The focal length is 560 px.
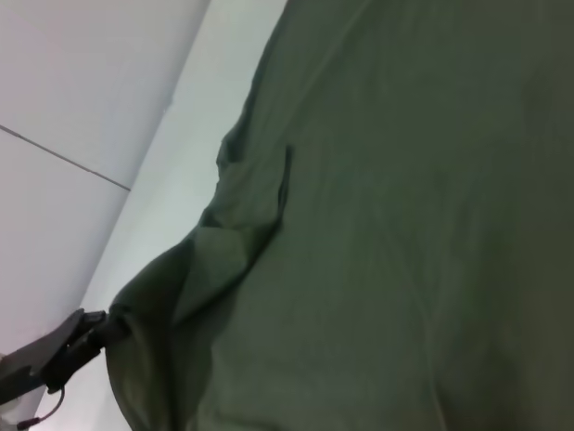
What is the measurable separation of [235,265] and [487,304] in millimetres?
262

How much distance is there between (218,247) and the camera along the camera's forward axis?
20.37 inches

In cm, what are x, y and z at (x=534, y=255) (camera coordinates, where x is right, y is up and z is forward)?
(12.0, -2.0, 27.3)

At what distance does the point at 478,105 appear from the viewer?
348mm

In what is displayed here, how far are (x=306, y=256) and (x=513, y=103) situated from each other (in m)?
0.184

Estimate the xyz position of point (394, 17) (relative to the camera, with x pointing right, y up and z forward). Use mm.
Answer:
(90, 166, 474)

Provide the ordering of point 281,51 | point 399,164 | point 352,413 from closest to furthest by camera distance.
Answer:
point 352,413, point 399,164, point 281,51

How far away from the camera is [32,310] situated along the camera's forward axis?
0.863 meters

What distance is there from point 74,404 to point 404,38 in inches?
22.96

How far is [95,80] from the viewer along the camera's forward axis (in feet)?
3.055

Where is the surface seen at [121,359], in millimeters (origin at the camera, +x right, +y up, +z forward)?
(-140, -121, 478)

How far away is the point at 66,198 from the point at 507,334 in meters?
0.783

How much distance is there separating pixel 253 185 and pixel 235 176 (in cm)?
3.8

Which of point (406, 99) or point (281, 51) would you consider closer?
point (406, 99)

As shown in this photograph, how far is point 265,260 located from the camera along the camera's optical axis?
0.478 meters

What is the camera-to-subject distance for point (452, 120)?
36.1 cm

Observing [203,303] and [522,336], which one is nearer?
[522,336]

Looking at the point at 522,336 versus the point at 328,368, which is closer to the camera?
the point at 522,336

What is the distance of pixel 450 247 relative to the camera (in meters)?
0.317

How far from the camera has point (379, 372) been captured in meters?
0.322

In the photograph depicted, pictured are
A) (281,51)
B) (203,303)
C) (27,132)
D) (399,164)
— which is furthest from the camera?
(27,132)

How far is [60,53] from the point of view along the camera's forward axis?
35.44 inches
